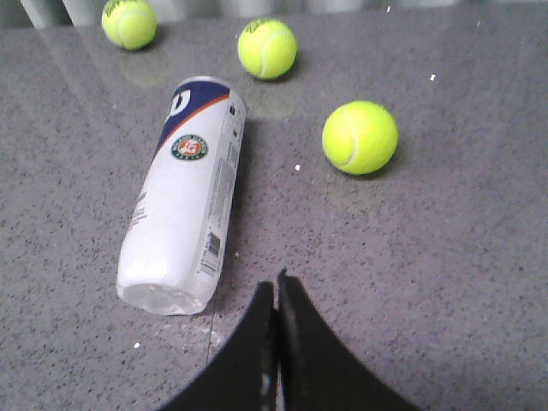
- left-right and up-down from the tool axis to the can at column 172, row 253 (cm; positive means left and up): 7.0, -6.3
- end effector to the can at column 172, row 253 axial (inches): 5.9
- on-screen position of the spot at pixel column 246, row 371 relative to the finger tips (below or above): below
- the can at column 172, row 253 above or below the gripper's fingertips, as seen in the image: above
